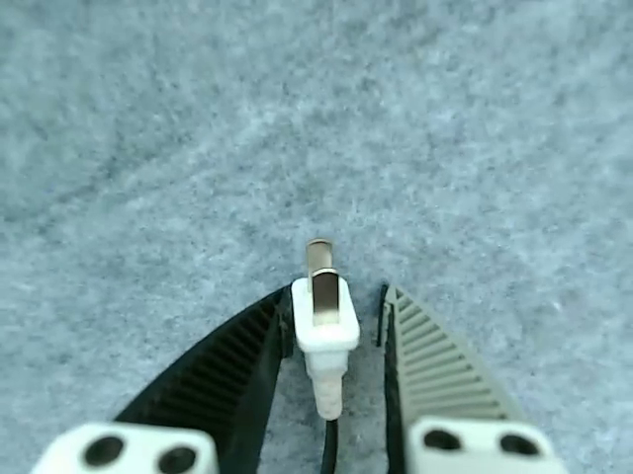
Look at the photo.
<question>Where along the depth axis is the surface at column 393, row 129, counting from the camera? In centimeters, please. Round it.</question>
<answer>10 centimeters</answer>
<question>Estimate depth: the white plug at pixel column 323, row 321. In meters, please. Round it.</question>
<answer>0.11 meters</answer>
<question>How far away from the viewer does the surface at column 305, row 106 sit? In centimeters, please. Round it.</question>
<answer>10 centimeters</answer>
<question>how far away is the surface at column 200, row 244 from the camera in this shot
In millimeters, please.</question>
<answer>111 millimeters</answer>
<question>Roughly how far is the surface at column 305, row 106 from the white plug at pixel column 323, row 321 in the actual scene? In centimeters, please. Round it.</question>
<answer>5 centimeters</answer>
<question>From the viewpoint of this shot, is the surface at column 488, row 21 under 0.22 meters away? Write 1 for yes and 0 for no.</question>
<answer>1</answer>
